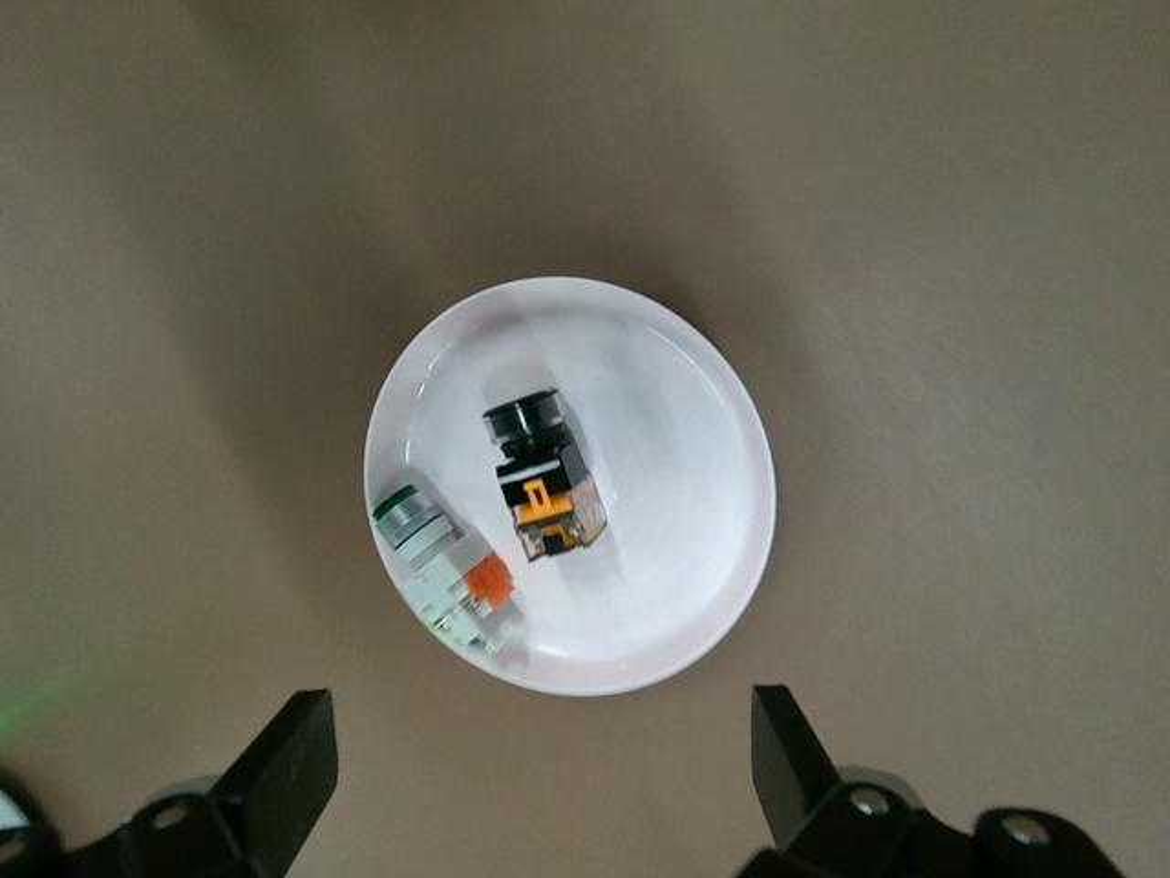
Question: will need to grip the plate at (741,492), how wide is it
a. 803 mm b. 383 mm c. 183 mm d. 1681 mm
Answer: c

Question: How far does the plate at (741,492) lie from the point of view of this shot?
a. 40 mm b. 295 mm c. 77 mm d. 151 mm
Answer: b

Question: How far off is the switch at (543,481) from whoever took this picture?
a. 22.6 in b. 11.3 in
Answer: b

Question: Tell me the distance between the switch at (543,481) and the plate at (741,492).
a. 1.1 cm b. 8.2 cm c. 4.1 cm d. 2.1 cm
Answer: b

